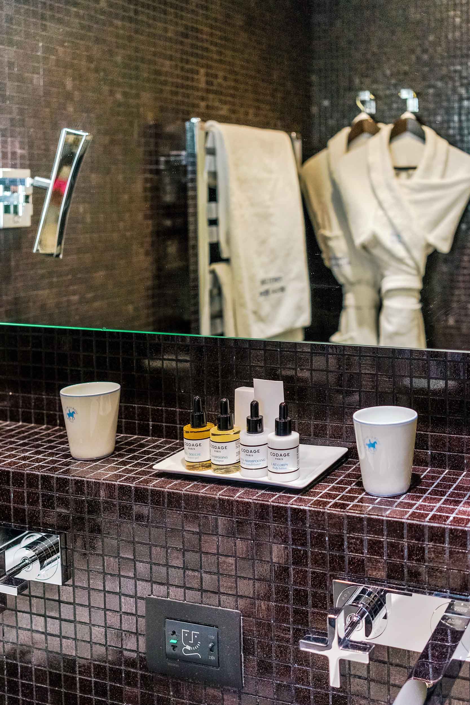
[INFO] length estimate for the white body lotion bottle seen at 283,449: 0.1 metres
[INFO] longest extent of the white ceramic cup seen at 385,448: 0.1 metres
[INFO] object length the white square ceramic tray seen at 308,467: 0.2 metres
[INFO] length estimate for the amber shower gel bottle seen at 197,439: 0.1 metres
